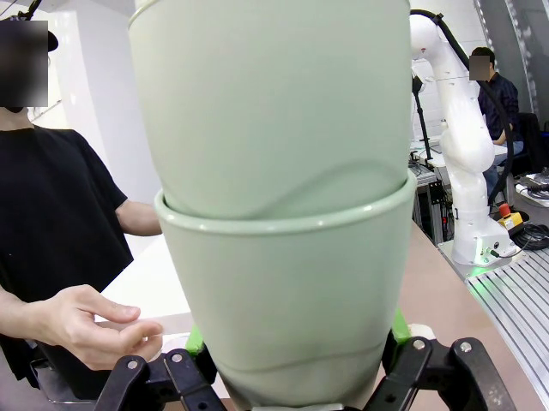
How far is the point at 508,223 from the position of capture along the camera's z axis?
2.761 feet

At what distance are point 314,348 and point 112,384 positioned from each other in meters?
0.07

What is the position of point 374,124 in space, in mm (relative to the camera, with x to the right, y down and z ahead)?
(21, -21, 64)

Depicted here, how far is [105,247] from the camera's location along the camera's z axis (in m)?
0.63

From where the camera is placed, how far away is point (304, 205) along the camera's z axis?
6.7 cm

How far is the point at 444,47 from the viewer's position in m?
0.62

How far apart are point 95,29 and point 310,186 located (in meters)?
2.53

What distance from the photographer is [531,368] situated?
1.376 feet

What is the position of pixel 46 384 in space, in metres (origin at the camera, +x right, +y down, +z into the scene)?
(-1.969, 1.364, 1.804)

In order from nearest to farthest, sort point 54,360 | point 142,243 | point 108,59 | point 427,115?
point 54,360
point 142,243
point 108,59
point 427,115

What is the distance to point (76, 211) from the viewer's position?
0.57m

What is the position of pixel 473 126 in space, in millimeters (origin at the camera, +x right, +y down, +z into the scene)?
(495, -246, 664)

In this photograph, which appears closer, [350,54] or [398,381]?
[350,54]

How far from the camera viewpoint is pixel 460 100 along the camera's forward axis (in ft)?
2.19

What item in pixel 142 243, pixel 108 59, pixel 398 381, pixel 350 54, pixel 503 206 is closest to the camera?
pixel 350 54

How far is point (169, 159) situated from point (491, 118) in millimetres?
2867

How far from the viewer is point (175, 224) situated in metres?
0.07

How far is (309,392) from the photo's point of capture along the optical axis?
0.307 ft

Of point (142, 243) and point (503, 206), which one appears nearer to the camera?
point (503, 206)

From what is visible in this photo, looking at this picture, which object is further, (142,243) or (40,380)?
(40,380)

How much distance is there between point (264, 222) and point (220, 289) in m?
0.02

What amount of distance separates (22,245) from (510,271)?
3.876 ft

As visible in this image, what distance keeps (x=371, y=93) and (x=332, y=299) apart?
0.05 meters
